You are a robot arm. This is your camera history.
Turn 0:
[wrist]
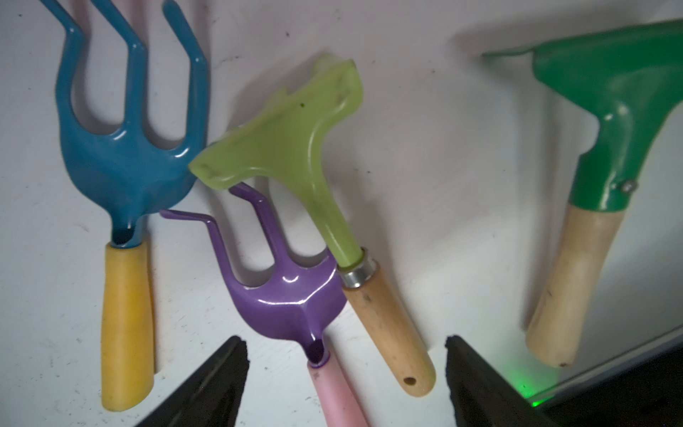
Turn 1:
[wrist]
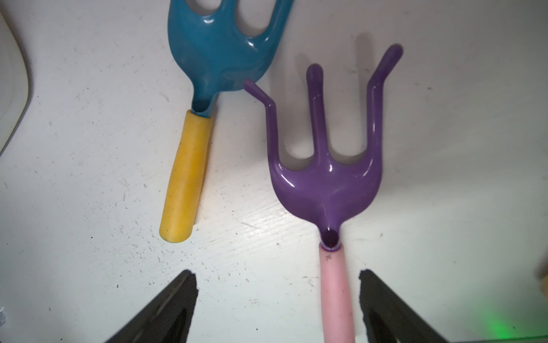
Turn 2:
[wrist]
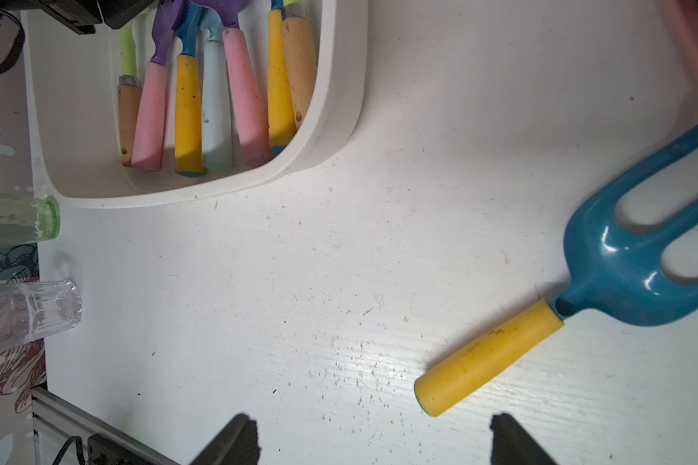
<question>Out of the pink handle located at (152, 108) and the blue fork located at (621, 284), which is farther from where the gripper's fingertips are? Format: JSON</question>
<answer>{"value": "pink handle"}</answer>
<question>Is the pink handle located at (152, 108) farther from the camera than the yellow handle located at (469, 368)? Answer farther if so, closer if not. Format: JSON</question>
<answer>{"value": "farther"}</answer>
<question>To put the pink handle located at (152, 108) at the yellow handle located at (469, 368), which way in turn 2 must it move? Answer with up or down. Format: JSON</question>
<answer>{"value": "down"}</answer>
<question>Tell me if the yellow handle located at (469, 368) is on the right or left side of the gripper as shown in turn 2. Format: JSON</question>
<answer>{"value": "right"}</answer>
